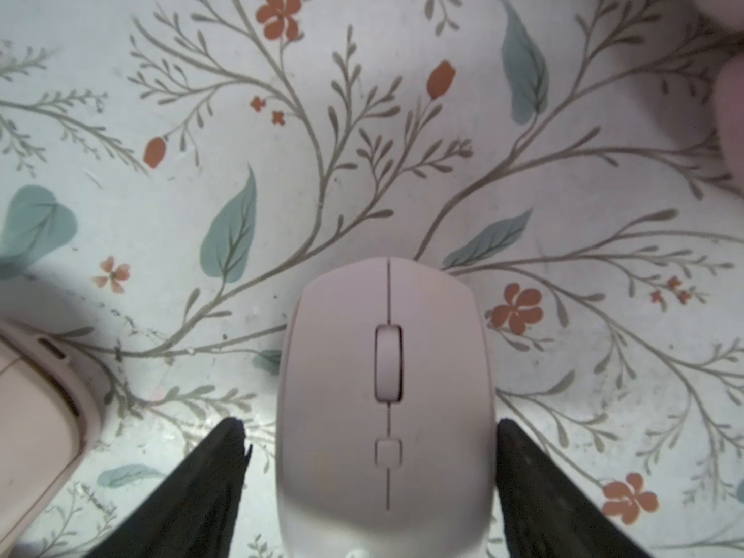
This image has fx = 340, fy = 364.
What's the range from the camera to the white mouse @ [367, 508]? No need to be exact. Reply in plain English.
Answer:
From the lens, the white mouse @ [367, 508] is about 0.08 m away.
